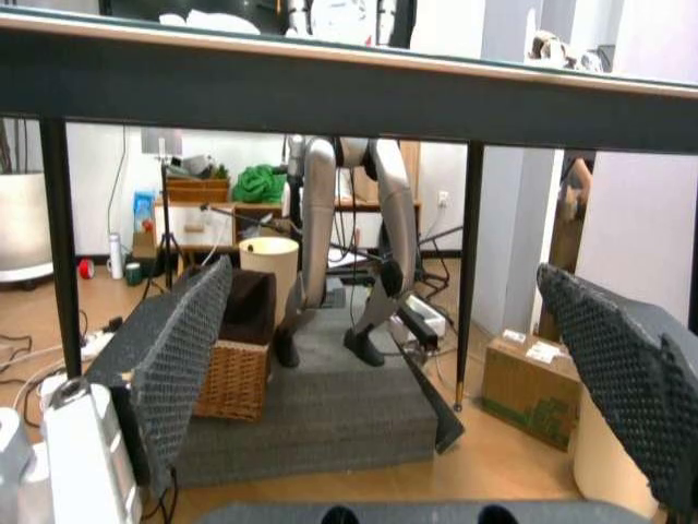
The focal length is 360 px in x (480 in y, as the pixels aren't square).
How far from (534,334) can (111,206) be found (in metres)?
2.598

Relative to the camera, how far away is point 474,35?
8.863 feet

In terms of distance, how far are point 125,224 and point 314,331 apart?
5.618 feet

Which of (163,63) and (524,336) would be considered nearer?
(163,63)

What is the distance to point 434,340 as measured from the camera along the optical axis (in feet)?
4.829

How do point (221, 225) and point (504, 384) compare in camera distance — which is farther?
point (221, 225)

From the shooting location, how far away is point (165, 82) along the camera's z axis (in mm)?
246

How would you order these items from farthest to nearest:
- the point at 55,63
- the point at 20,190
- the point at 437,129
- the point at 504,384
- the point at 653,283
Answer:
1. the point at 20,190
2. the point at 504,384
3. the point at 653,283
4. the point at 437,129
5. the point at 55,63

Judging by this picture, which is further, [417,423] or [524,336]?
[524,336]

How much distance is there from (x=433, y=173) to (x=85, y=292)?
249.8cm

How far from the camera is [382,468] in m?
1.071

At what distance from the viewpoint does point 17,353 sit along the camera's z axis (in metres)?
1.479

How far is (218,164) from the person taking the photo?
251.7cm

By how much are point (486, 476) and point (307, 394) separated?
584 millimetres

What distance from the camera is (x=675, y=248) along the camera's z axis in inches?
39.49

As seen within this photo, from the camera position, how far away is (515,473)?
1.081 metres

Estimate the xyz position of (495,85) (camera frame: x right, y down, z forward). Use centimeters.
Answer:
(12.4, -11.2, 29.3)

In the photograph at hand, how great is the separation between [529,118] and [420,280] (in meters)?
2.086

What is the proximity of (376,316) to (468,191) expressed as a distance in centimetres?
45.0

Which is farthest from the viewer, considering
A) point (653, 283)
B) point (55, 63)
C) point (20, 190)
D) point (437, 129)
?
point (20, 190)

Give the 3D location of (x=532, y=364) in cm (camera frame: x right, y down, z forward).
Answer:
(63.0, 25.1, 119.2)

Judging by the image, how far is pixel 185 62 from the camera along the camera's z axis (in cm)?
24.3

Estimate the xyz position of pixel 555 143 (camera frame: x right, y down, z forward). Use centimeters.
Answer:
(19.7, -8.6, 33.0)
